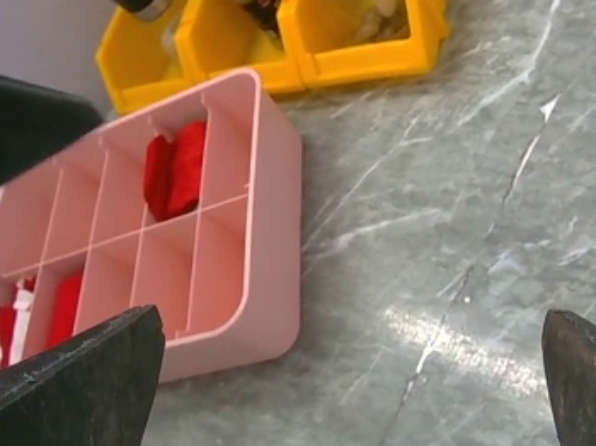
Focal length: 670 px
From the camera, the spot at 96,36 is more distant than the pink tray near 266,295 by 35 centimetres.
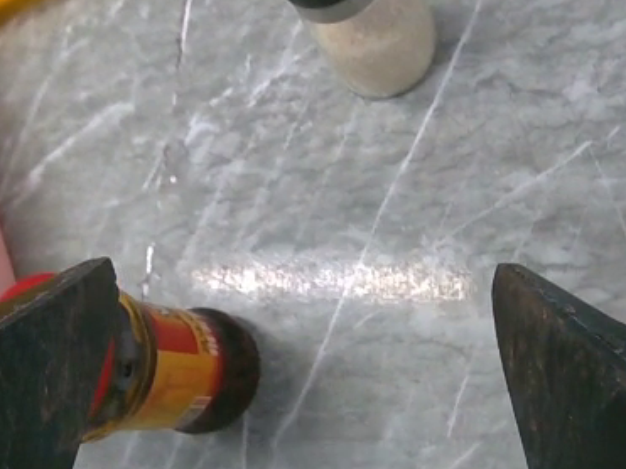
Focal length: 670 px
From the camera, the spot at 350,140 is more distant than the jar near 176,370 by 8 centimetres.
